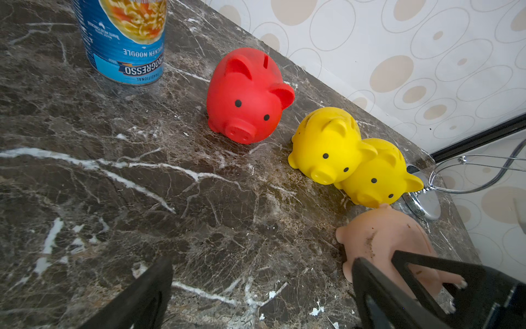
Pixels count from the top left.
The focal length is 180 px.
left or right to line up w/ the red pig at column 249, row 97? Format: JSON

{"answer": "left"}

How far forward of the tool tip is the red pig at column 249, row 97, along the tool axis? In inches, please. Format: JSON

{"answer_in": 5.8}

